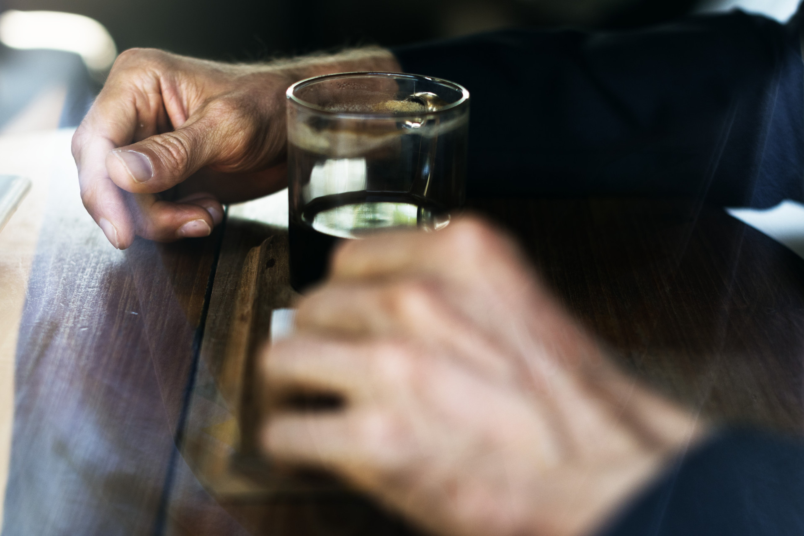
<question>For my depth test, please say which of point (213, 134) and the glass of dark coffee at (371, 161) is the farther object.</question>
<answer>Point (213, 134).</answer>
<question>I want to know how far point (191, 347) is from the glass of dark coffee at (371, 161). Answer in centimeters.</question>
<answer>Around 10.9 centimeters.</answer>
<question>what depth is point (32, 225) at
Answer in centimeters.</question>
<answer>Around 49.8 centimeters.</answer>
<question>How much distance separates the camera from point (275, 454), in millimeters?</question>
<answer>Around 321 millimeters.</answer>
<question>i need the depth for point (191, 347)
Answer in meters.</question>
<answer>Around 0.394 meters.</answer>
